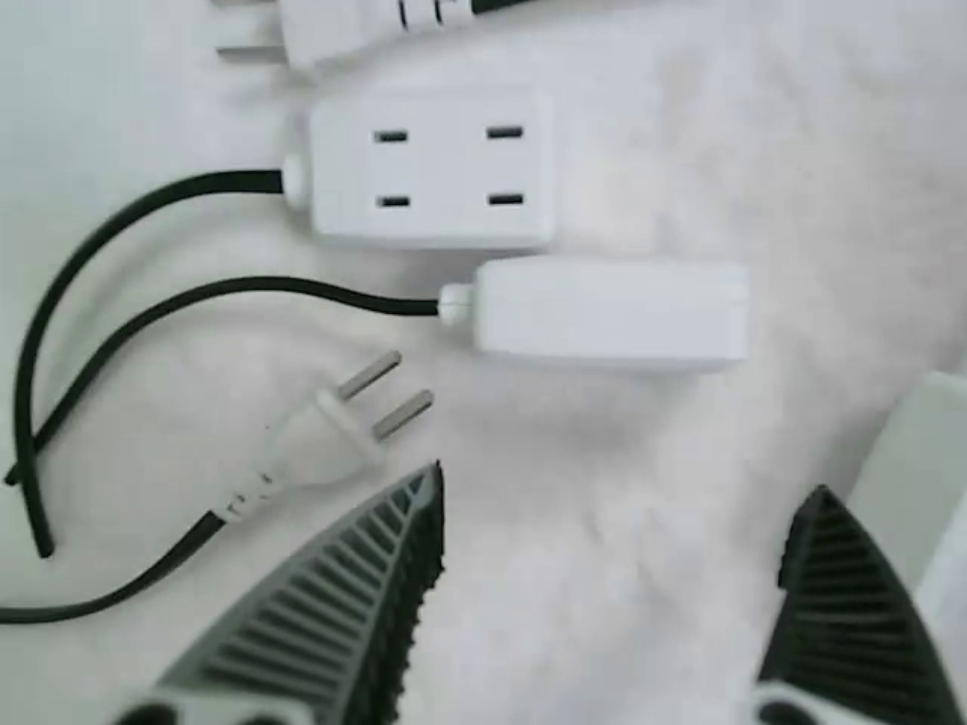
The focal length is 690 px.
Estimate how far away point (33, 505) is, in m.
0.155
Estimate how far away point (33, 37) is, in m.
0.139
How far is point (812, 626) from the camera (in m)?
0.091
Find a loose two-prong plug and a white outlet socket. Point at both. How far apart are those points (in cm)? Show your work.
Loose two-prong plug: pixel (325, 438), depth ≈ 13.6 cm
White outlet socket: pixel (431, 188), depth ≈ 12.3 cm
Offset in the image plane ≈ 5.1 cm
Depth offset = 13.6 − 12.3 = 1.3 cm
Total distance = √(offset in the image plane² + depth offset²) = √(5.1² + 1.3²) = 5.3 cm
